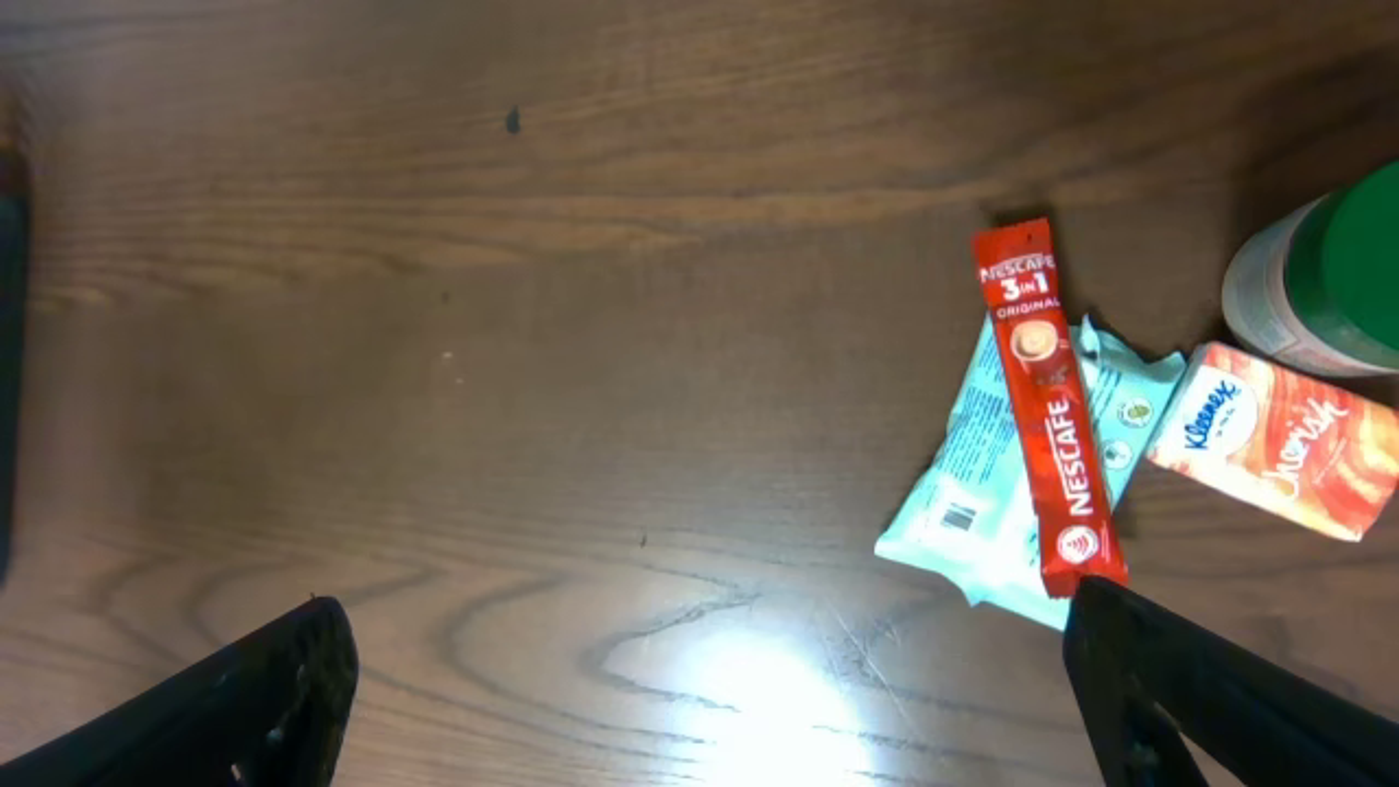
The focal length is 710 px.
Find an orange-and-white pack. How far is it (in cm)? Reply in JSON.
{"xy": [1290, 438], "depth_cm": 26.7}
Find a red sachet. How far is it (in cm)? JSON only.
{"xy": [1045, 405], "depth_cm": 28.8}
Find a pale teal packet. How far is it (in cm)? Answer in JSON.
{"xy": [986, 514], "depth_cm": 30.2}
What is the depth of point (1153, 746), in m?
0.081
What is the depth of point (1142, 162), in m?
0.310
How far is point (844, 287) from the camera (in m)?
0.350
